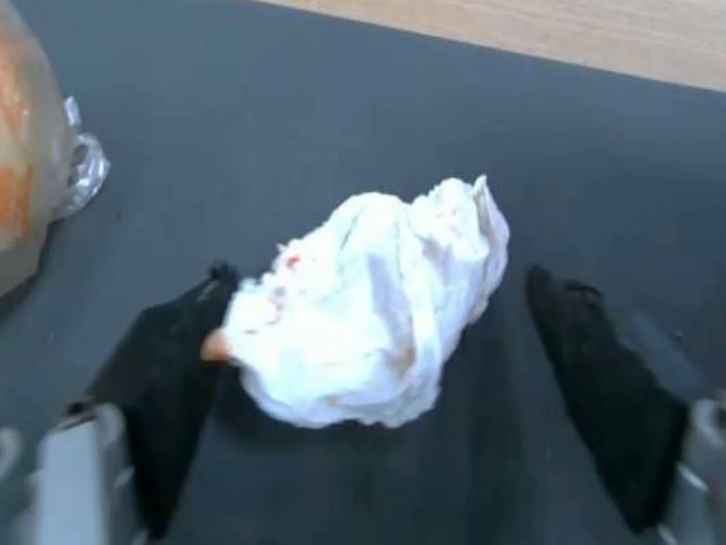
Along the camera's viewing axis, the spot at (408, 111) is 17.1 centimeters out.
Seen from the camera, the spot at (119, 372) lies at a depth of 8.4 centimeters.
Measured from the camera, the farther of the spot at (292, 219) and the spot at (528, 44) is the spot at (528, 44).
